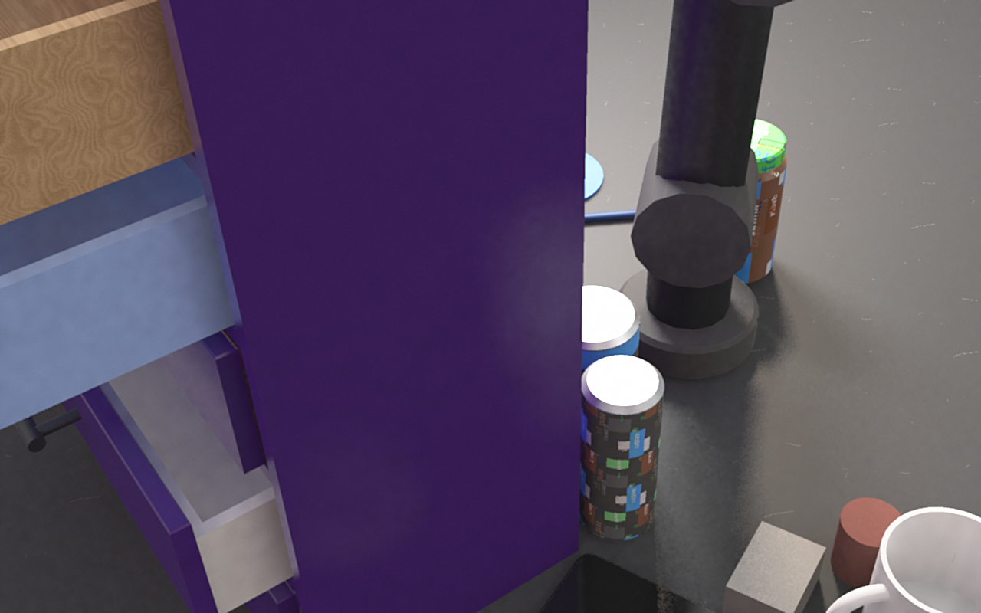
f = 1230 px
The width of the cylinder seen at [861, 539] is 3 centimeters.
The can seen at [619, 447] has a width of 5 centimeters.
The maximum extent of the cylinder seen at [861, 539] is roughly 6 centimeters.
